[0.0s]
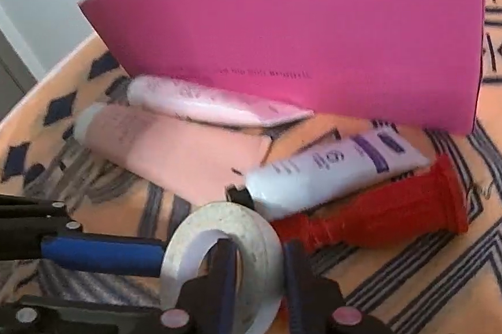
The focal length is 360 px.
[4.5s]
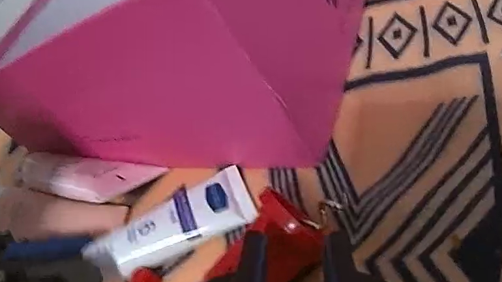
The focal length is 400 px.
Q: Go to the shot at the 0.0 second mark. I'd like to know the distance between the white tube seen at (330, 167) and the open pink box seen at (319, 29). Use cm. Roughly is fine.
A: about 7 cm
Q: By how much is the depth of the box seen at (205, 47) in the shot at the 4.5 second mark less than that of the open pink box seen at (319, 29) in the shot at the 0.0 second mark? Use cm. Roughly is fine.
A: 3 cm
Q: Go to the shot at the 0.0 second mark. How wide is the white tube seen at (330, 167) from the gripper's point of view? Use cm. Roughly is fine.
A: about 3 cm
